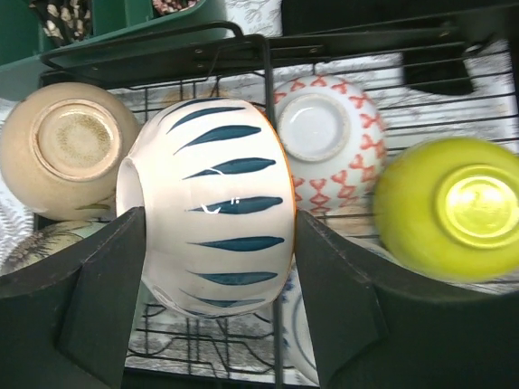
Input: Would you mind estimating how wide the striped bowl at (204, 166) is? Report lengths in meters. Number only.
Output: 0.059
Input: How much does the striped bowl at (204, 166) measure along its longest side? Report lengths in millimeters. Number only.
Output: 95
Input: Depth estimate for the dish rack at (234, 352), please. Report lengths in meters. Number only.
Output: 0.323
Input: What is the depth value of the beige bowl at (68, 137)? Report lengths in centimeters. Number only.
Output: 24.8
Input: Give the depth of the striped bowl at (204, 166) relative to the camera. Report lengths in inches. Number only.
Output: 5.3
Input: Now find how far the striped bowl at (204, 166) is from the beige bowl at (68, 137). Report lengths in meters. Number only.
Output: 0.155
